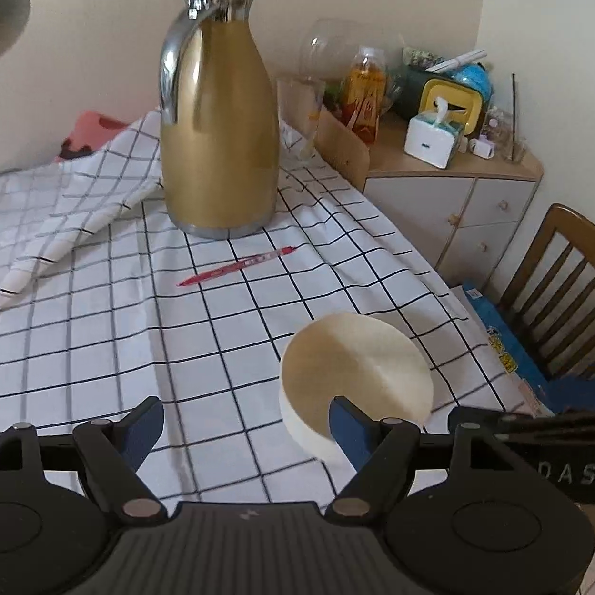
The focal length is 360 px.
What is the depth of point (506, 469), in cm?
6.5
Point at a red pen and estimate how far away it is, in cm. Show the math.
Pixel: (219, 271)
Edges: (177, 285), (294, 247)
Size in the image = sqrt((294 - 177)^2 + (285 - 247)^2) = 123 px
Actual size: about 14.2 cm
Depth = focal length * actual size / size in the image = 360 * 14.2 / 123 = 41.6 cm
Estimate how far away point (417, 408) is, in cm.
23.2
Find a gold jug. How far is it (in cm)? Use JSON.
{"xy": [220, 128], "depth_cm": 32.7}
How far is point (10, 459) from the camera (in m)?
0.074
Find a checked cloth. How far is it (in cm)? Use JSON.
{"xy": [60, 343], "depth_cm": 31.7}
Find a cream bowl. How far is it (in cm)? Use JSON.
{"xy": [354, 376], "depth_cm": 27.7}
